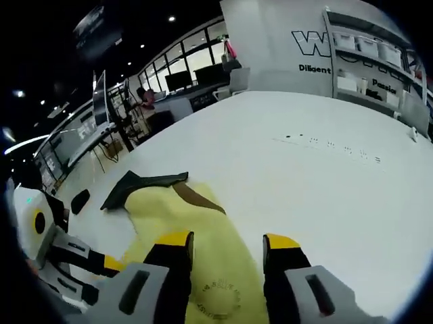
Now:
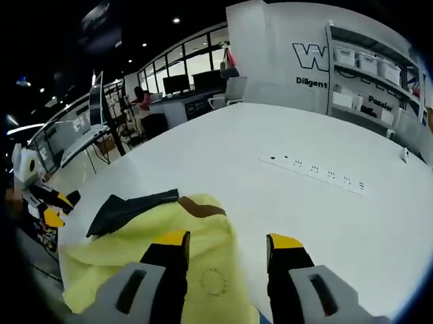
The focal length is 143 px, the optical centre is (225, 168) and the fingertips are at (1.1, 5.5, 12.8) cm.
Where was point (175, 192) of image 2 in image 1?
[185, 174]
